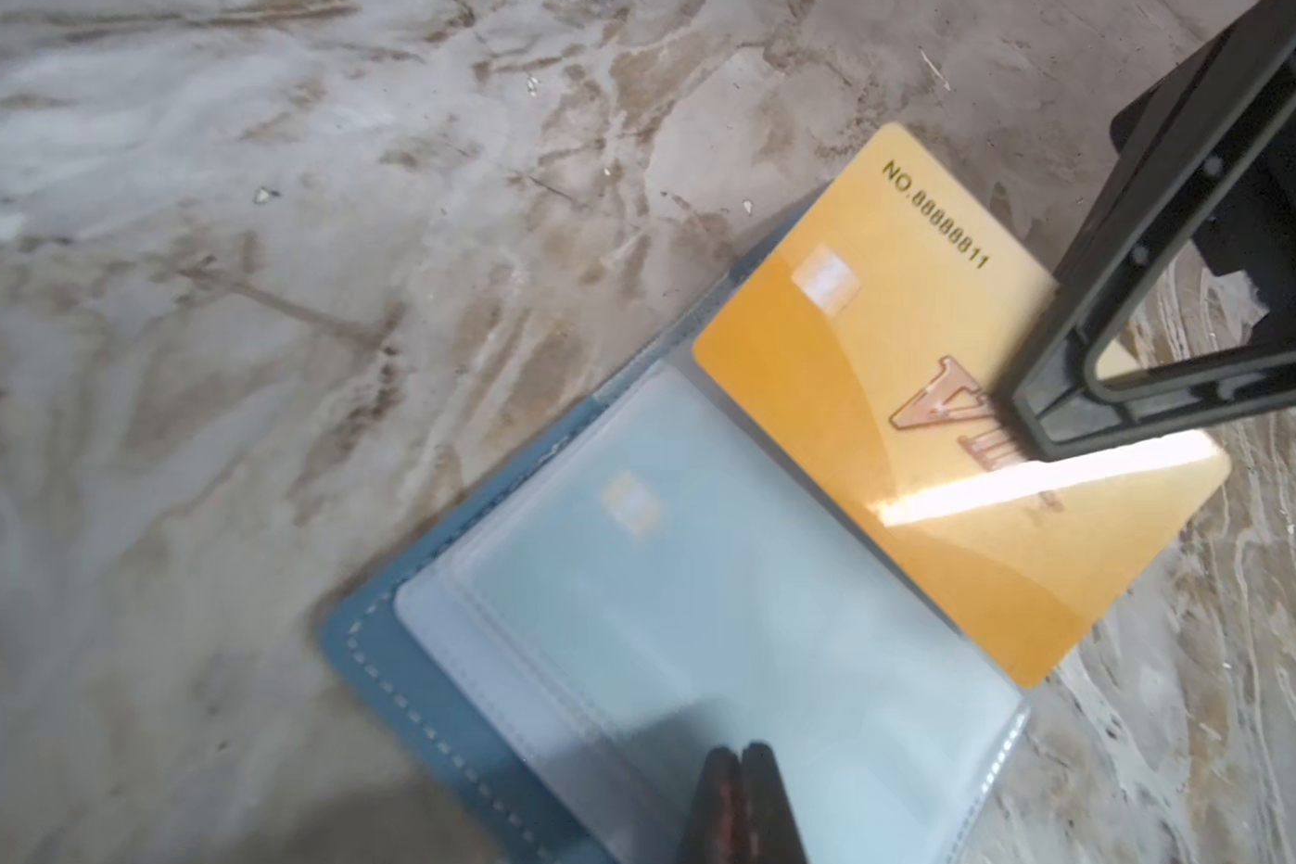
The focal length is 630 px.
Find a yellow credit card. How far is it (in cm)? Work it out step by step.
Location: (870, 331)
Endpoints: (789, 235), (1133, 579)
Size in pixels = sqrt((1133 - 789)^2 + (579 - 235)^2) = 486 px
Real size ≈ 8.3 cm
Distance from the camera = focal length * real size / size in pixels = 630 * 8.3 / 486 = 10.8 cm
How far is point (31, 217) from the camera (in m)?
0.104
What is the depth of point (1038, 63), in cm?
25.0
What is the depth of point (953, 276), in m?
0.112
